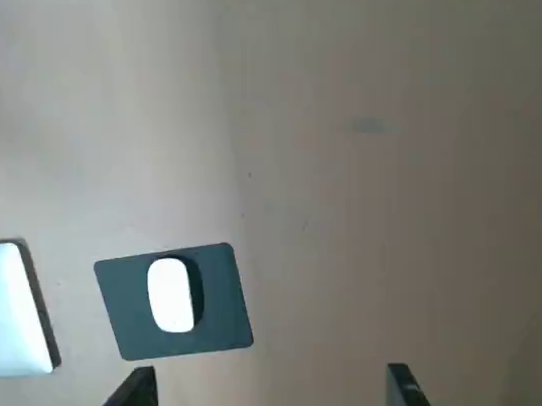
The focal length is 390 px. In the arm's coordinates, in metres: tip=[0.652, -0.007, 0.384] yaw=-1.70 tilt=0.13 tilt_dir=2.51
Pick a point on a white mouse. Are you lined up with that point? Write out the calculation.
White mouse: pixel (168, 282)
Spot straight below the gripper: (308, 207)
Offset right in the image ≈ -0.194 m
Offset up in the image ≈ -0.102 m
Image right, in the arm's axes = (cos(yaw), sin(yaw)) = (cos(-1.70), sin(-1.70)) = (-0.129, -0.992)
Image up, in the arm's axes = (-sin(yaw), cos(yaw)) = (0.992, -0.129)
Move = offset right × image right + offset up × image up = -0.194 × (-0.129, -0.992) + (-0.102) × (0.992, -0.129) = (-0.076, 0.206) m
Goal = tip + move = (0.652, -0.007) + (-0.076, 0.206) = (0.576, 0.199) m
Length of the move = √((-0.076)² + 0.206²) = 0.220 m
Lined up (within 0.02 m)? 0.220 ≥ 0.02, so no
